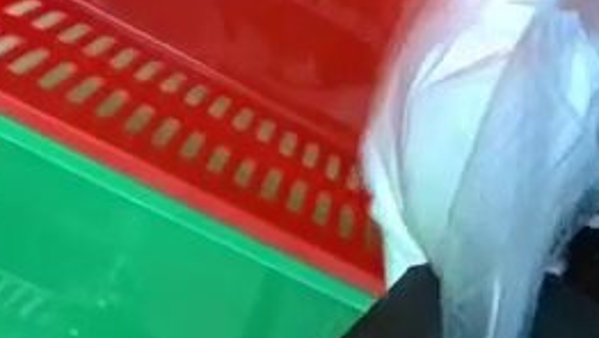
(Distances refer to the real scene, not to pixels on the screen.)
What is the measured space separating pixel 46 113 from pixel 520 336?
0.115 m

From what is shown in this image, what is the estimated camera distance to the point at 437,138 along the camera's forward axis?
102 mm

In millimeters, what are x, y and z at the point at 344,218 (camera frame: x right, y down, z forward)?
(11, 12, 184)

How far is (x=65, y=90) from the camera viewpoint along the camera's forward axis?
17.7 cm

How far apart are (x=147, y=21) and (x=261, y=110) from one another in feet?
0.132

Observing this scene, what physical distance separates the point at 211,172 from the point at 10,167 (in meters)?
0.089

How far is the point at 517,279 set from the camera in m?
0.090

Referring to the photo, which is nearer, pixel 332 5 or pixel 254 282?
pixel 332 5

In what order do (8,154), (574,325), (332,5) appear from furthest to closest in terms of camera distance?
(8,154) → (332,5) → (574,325)

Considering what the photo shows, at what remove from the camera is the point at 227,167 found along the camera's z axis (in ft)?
0.597

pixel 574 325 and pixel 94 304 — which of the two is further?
pixel 94 304

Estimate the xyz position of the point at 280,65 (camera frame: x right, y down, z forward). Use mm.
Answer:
(-5, -30, 218)

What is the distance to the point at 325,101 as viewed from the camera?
219mm

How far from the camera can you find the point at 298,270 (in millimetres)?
169

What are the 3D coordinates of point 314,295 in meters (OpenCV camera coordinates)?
(0.005, 0.041, 0.240)

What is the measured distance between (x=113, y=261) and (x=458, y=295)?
0.170m

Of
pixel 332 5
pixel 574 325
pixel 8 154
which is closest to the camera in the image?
pixel 574 325

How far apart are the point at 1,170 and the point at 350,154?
10.5cm

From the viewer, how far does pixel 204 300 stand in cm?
24.5

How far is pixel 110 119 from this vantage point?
17.6cm

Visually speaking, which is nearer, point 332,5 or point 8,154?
point 332,5

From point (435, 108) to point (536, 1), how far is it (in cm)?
2.0

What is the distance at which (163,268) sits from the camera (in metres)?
0.243
